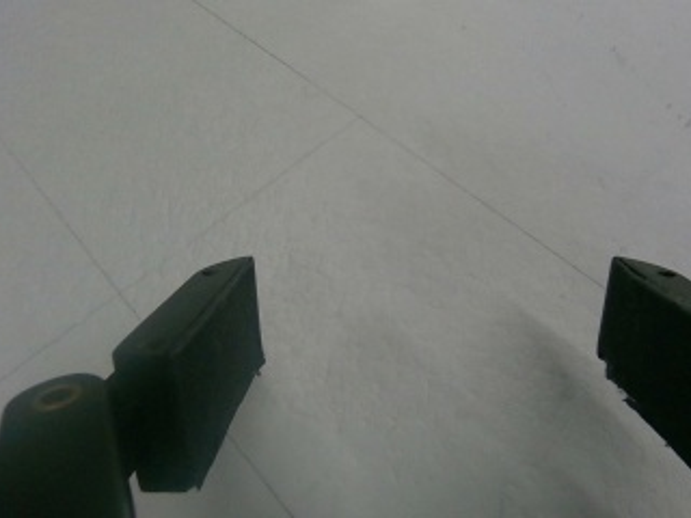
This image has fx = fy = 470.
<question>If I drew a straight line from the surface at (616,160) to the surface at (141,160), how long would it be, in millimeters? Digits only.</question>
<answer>159</answer>
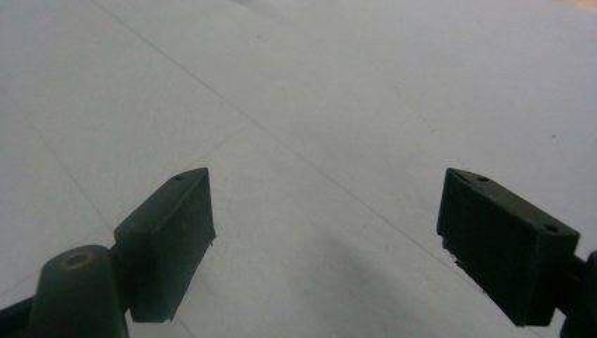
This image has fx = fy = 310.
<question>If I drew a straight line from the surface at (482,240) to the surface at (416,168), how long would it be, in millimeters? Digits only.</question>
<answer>97</answer>
